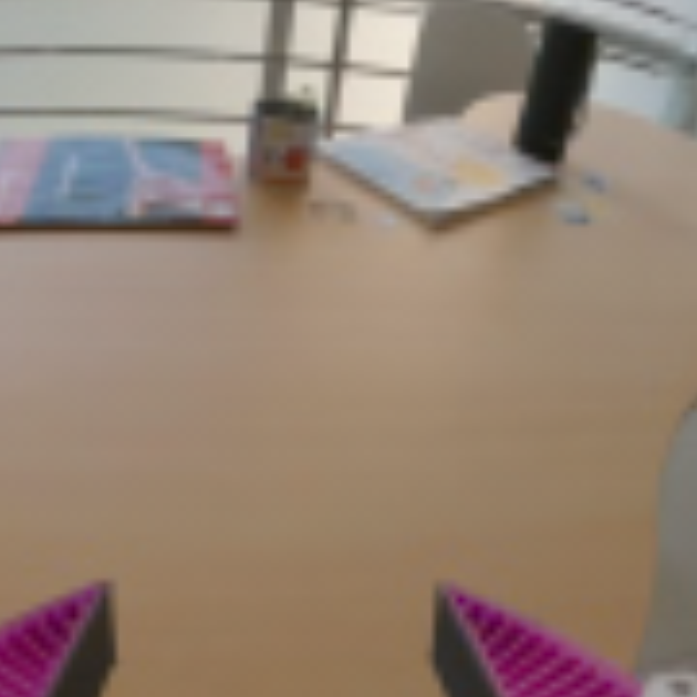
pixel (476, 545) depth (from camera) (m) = 0.41
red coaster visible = No
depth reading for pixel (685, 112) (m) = 2.20
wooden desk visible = Yes
